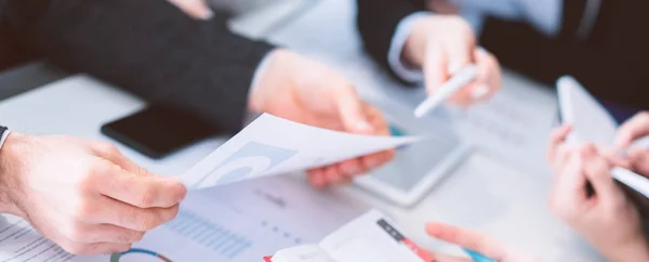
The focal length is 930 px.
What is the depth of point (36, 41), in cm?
114.3
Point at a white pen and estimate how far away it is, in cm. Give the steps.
Location: (448, 89)
Edges: (414, 115), (477, 66)
Size in pixels = √((477 - 414)² + (115 - 66)²) = 80 px
True size ≈ 8.9 cm
Depth = focal length × true size / size in pixels = 930 × 8.9 / 80 = 103.5 cm
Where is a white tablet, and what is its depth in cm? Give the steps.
Location: (415, 164)
Edges: (374, 194), (453, 134)
Size in pixels = √((453 - 374)² + (194 - 134)²) = 99 px
True size ≈ 11.9 cm
Depth = focal length × true size / size in pixels = 930 × 11.9 / 99 = 111.8 cm
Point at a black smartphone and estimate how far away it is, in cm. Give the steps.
Location: (159, 130)
Edges: (102, 131), (221, 129)
Size in pixels = √((221 - 102)² + (131 - 129)²) = 119 px
True size ≈ 13.8 cm
Depth = focal length × true size / size in pixels = 930 × 13.8 / 119 = 107.8 cm
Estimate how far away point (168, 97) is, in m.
1.104
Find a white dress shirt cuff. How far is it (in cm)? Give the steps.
Location: (399, 47)
Edges: (402, 79), (408, 15)
Size in pixels = √((408 - 402)² + (79 - 15)²) = 64 px
True size ≈ 8.5 cm
Depth = focal length × true size / size in pixels = 930 × 8.5 / 64 = 123.5 cm
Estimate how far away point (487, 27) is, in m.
1.401
